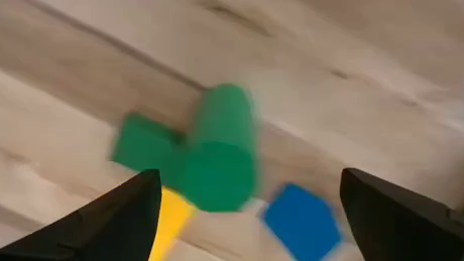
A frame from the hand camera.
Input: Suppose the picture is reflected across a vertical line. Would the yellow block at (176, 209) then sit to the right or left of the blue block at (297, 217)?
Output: right
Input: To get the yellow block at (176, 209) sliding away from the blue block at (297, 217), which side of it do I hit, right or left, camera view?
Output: right
